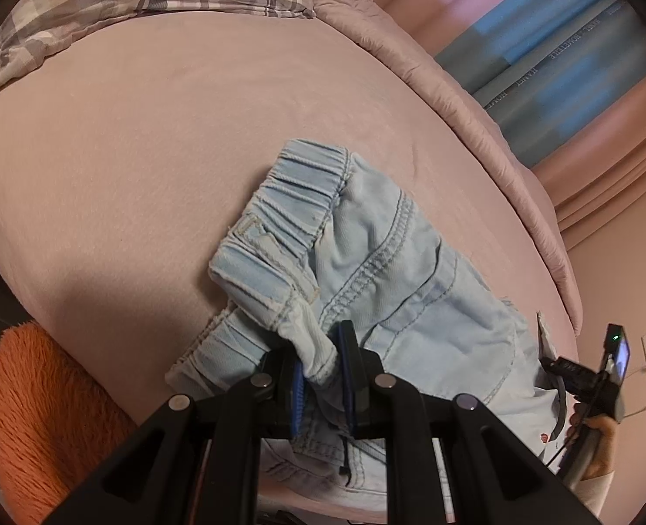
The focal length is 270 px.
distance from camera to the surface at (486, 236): 33.4 cm
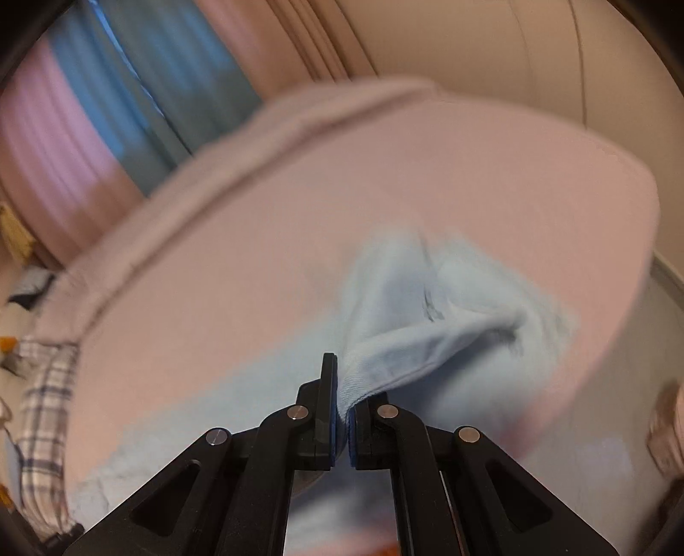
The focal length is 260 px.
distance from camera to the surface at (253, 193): 54.6 cm
